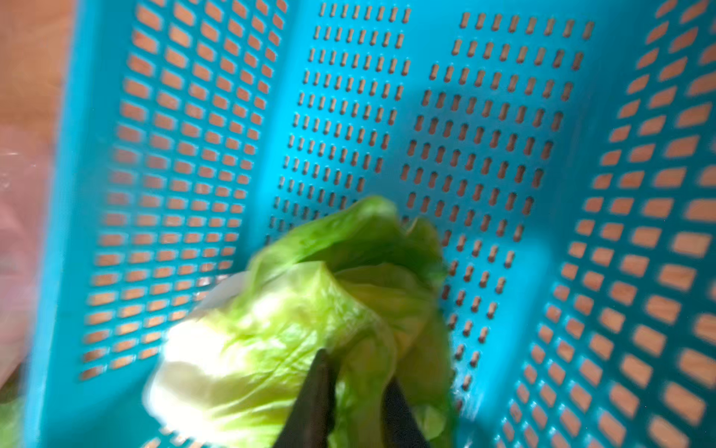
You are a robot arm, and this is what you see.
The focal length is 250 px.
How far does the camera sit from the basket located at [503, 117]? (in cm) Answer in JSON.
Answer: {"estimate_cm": 15.0}
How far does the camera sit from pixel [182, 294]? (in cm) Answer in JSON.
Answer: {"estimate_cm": 17.3}
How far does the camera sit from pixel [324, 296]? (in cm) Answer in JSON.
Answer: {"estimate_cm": 9.3}
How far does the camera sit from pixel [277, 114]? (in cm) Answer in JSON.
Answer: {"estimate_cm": 19.4}
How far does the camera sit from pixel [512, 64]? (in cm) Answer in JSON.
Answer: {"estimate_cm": 14.7}
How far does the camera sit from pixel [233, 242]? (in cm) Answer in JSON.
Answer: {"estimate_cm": 19.5}
